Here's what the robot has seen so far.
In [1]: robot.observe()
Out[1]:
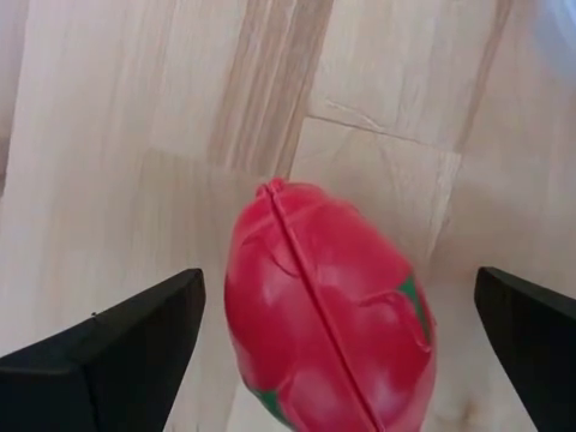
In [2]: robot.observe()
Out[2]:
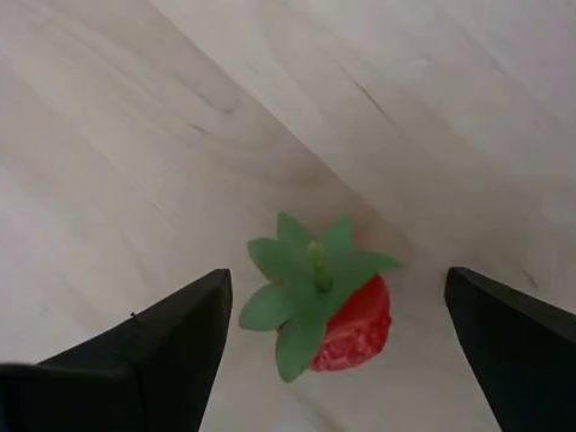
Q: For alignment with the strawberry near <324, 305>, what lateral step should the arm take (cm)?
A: Left 0.5 centimeters
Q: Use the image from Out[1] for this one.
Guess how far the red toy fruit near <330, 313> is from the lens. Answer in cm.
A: 7.5 centimeters
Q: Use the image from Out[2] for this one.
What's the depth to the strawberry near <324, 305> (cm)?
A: 8.9 centimeters
